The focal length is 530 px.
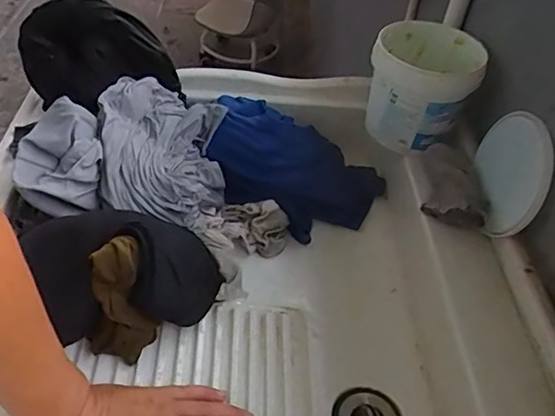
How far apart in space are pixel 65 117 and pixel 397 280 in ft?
1.305

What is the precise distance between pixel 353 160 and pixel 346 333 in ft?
0.878

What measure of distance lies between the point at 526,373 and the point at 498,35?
1.445 ft

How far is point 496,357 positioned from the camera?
480mm

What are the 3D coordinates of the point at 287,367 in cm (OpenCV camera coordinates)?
(1.0, 15.8, 52.6)

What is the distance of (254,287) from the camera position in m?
0.577

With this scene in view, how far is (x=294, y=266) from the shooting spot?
62.3cm

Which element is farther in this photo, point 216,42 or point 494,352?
point 216,42

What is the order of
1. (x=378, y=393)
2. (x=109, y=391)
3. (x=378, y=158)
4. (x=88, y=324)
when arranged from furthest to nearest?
(x=378, y=158) → (x=378, y=393) → (x=88, y=324) → (x=109, y=391)

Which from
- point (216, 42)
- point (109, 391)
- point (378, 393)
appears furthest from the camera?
point (216, 42)

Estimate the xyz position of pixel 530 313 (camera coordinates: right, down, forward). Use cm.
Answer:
(23.2, 9.7, 48.9)

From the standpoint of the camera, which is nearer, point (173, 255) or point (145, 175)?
point (173, 255)

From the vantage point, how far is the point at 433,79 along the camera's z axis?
56.9 cm

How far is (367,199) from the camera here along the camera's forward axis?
0.665 m

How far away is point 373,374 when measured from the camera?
54.3 cm

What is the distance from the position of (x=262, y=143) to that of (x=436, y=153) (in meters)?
0.200

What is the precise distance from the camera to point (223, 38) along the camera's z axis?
89.57 inches

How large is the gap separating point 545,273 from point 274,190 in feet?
0.991

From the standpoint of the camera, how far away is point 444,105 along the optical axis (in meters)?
0.596

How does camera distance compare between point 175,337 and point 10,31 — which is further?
point 10,31

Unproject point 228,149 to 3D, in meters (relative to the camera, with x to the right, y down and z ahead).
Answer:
(-0.058, -0.069, 0.629)

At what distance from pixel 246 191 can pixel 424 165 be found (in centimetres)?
21.2

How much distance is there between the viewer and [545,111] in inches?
19.73
